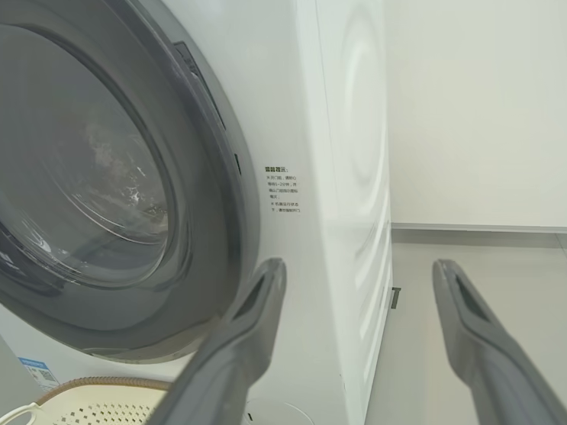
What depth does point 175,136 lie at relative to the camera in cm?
34.8

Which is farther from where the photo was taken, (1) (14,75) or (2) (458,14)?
(2) (458,14)

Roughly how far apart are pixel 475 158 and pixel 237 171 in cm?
80.1

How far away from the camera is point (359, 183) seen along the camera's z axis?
48.7 cm

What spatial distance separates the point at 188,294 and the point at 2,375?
0.76 m

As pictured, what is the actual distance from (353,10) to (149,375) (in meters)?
0.57

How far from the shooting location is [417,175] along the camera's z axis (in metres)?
1.01

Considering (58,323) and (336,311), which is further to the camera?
(58,323)

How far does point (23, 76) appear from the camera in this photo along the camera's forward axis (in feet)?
1.47

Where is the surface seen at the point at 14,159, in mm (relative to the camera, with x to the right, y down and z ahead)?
(-328, -63, 521)

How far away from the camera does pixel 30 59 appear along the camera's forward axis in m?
0.42

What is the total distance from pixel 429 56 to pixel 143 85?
767mm

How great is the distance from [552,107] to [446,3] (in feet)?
1.13

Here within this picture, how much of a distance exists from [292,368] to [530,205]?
32.70 inches

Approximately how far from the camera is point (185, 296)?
1.372 ft

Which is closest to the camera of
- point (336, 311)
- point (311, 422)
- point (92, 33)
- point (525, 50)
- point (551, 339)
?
point (92, 33)

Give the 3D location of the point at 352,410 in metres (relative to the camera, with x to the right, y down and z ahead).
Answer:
(0.095, 0.278, 0.484)

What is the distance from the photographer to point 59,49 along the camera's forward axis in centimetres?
38.4

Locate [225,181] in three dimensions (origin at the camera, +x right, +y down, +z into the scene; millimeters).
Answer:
(-49, -26, 346)

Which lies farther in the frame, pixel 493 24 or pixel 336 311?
pixel 493 24

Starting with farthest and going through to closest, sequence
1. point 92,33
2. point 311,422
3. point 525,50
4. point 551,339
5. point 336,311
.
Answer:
point 525,50 → point 551,339 → point 311,422 → point 336,311 → point 92,33

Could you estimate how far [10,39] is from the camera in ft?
1.33

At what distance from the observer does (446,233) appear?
116.9 centimetres
